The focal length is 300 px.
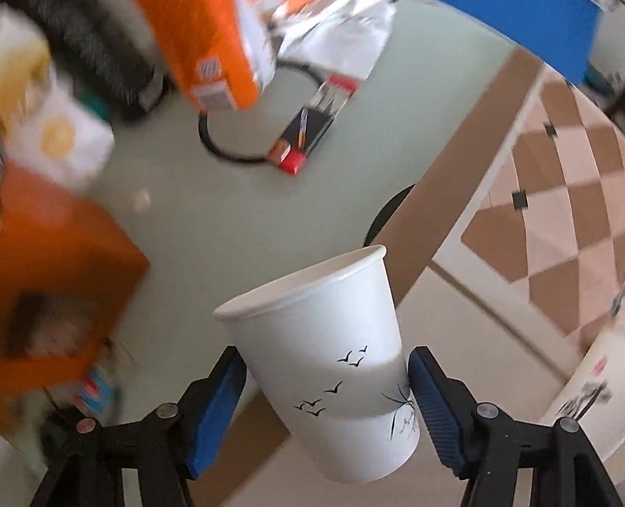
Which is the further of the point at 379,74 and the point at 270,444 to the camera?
the point at 379,74

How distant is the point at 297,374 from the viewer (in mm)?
89

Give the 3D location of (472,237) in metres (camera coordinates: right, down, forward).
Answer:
(0.101, -0.011, 0.174)

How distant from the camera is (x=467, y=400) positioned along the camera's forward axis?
73mm

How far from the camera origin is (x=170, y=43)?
13.0 cm

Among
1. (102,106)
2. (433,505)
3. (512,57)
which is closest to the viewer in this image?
(433,505)

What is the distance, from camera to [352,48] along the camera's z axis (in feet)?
0.69

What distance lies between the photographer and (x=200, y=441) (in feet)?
0.21

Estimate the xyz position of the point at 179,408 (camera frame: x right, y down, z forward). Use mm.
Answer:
(-39, 44, 73)

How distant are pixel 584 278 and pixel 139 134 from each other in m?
0.38

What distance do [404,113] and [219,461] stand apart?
0.899 feet

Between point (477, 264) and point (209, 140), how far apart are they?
0.670 feet

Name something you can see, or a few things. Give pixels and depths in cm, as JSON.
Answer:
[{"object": "white bird-print cup", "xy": [324, 360], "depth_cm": 8.7}]

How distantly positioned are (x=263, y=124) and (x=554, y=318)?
0.25 metres

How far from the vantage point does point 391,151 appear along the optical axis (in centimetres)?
19.0

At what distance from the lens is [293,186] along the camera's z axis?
0.625 ft

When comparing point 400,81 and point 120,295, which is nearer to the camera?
point 120,295

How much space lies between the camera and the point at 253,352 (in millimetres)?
93
